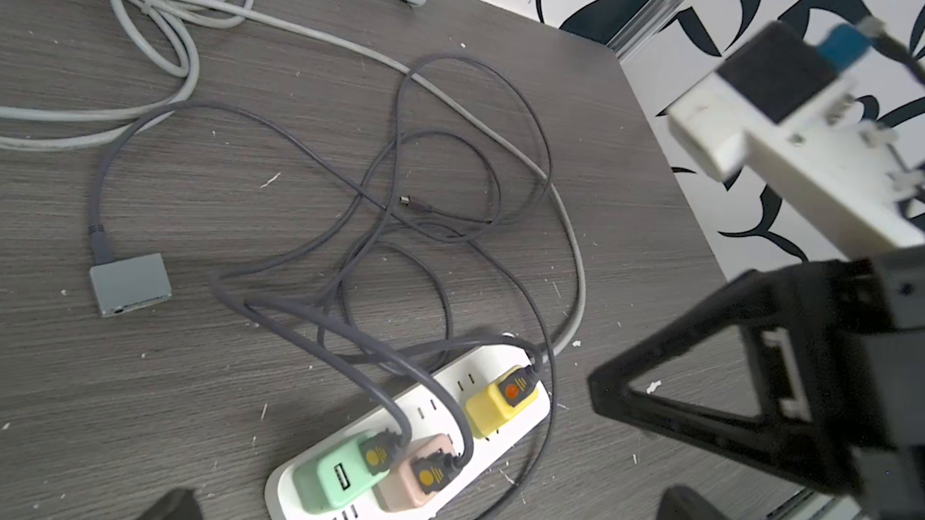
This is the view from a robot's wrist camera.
Horizontally, the grey box at (131, 285) falls on this side of the gripper in the photo: left
Horizontal move in the image needed to bring the green charger cube at (334, 476) to the grey box at (131, 285): left.
The way the grey box at (131, 285) must go, vertically in the frame, to land at the green charger cube at (334, 476) is down.
